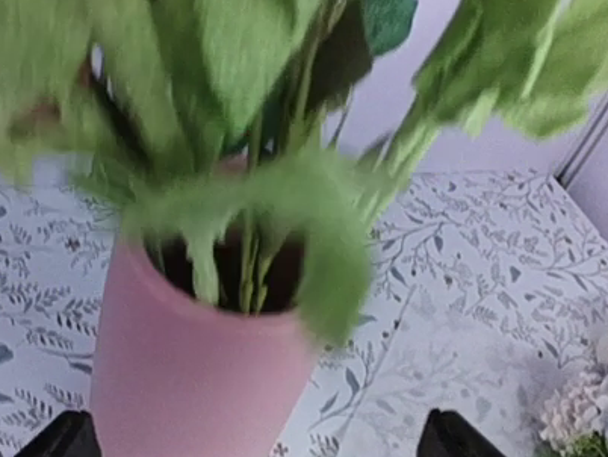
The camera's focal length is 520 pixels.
est. distance the surface at x=230, y=442 to the vase at x=194, y=386 (centimeters): 5
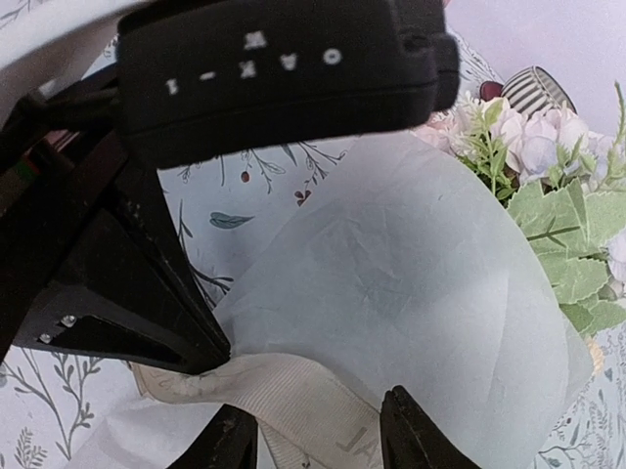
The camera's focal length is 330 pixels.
est. distance the cream ribbon at x=284, y=386 to the surface at x=521, y=266 (centimeters): 10
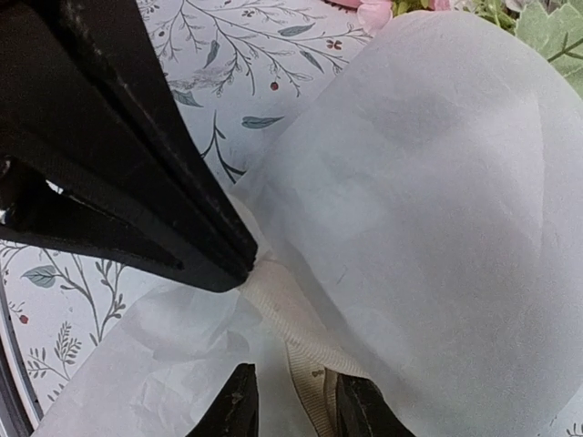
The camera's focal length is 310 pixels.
est. distance the surface at x=107, y=297 to the surface at x=326, y=109 (centimeters): 15
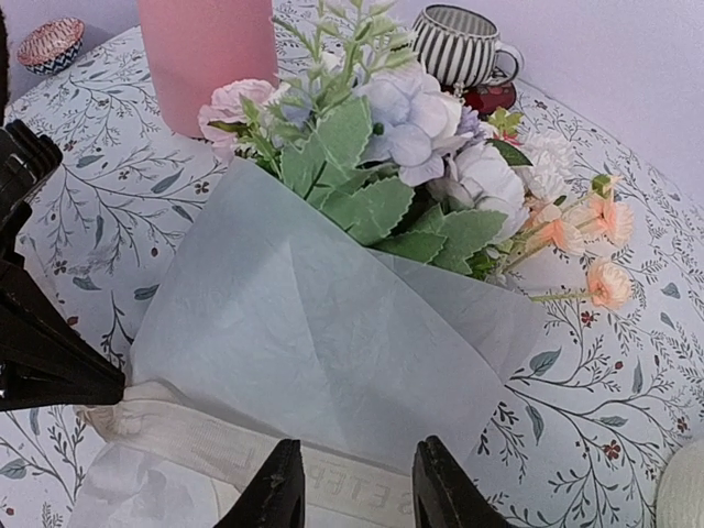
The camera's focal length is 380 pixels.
est. distance the surface at x=67, y=216 to the surface at x=364, y=264 (centimeters): 29
